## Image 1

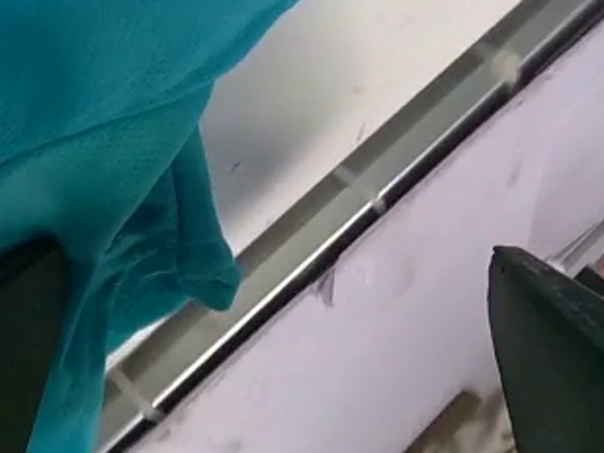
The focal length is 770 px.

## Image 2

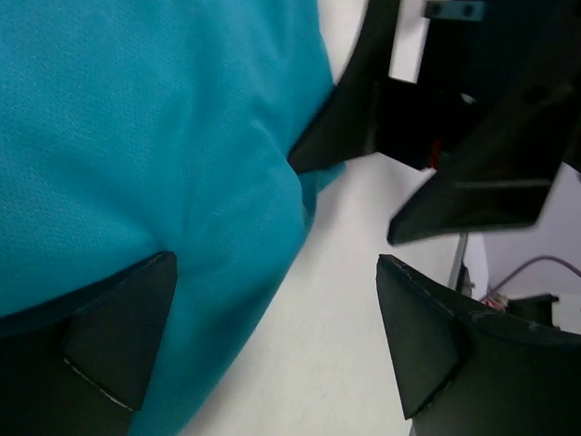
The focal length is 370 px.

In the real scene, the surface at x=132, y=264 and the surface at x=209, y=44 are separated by 10 cm, point to point.
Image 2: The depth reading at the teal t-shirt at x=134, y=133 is 13 cm.
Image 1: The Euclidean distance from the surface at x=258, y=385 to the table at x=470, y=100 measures 12 cm.
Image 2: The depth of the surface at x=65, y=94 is 11 cm.
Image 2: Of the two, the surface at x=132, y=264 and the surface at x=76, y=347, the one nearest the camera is the surface at x=76, y=347.
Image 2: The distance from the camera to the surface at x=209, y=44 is 16 cm.
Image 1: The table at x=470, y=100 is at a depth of 25 cm.
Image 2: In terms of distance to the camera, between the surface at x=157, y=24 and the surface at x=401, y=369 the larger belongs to the surface at x=157, y=24.
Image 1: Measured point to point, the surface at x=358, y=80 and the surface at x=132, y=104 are 8 cm apart.
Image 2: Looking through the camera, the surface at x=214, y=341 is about 16 cm away.
